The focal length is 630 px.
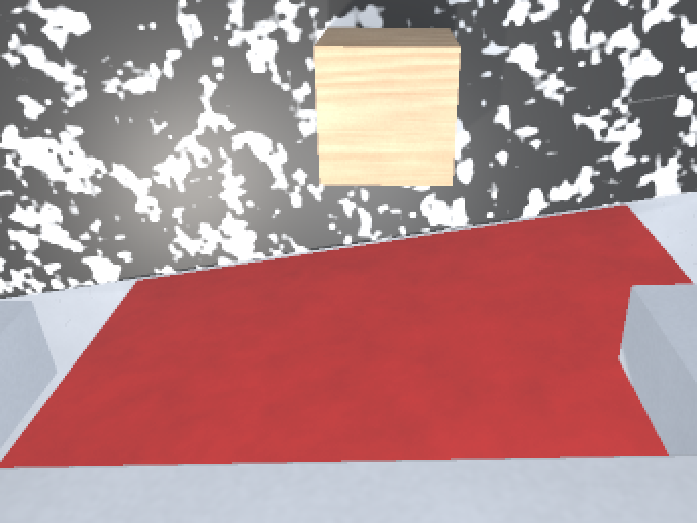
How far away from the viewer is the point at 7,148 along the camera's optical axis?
0.26m

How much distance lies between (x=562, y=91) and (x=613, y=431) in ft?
1.35

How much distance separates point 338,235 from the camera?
0.887 feet

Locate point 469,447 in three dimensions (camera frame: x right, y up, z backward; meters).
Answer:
(0.112, -0.171, -0.570)

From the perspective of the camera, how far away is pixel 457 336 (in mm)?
727

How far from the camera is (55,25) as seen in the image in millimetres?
239

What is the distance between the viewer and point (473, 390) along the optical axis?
25.09 inches

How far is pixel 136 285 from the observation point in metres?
1.04

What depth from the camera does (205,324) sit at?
0.88 metres

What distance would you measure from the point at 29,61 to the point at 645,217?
2.973 feet

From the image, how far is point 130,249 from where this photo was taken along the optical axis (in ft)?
0.92

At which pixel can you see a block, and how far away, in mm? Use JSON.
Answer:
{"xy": [386, 106], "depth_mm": 199}

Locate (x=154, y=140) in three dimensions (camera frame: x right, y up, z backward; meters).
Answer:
(-0.077, 0.048, -0.257)
